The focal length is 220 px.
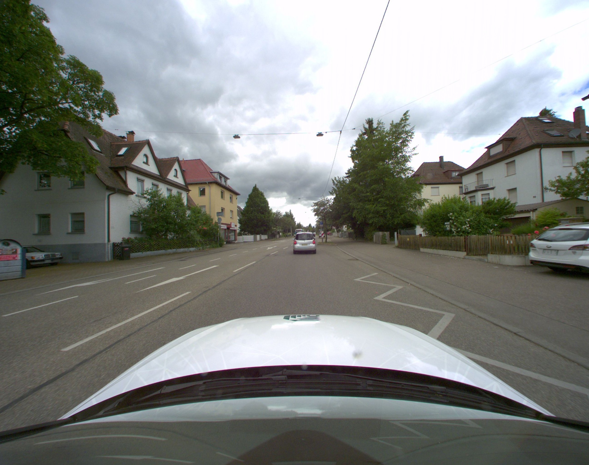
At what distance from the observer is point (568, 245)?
5.92 m

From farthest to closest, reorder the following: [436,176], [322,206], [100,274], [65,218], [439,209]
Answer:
[436,176], [322,206], [65,218], [439,209], [100,274]

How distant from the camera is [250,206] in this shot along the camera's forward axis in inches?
1902

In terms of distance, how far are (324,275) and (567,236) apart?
7.50 meters

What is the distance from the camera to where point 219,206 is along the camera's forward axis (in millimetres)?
33953

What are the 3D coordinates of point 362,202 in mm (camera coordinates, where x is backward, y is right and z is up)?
(-24445, 7086, 3112)

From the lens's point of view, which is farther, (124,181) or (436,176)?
(436,176)

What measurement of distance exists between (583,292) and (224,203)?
3652 cm

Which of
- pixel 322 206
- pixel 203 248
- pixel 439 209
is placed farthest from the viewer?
pixel 322 206

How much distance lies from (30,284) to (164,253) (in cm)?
1012

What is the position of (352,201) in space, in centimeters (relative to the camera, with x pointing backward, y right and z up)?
(-2436, 595, 330)

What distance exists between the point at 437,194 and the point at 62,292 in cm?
3981

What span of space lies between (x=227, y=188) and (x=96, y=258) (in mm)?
22807

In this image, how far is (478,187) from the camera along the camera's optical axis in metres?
26.2

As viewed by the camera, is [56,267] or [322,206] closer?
[56,267]

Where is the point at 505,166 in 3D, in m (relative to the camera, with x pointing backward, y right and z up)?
(-23.63, 22.20, 6.87)

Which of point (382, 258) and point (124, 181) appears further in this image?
point (124, 181)

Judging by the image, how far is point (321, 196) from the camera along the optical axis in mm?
27613

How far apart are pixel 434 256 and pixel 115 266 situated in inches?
695

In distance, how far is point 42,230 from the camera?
628 inches

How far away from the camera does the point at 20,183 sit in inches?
628

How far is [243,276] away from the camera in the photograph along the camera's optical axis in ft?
26.1

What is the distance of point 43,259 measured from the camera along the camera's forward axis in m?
13.8
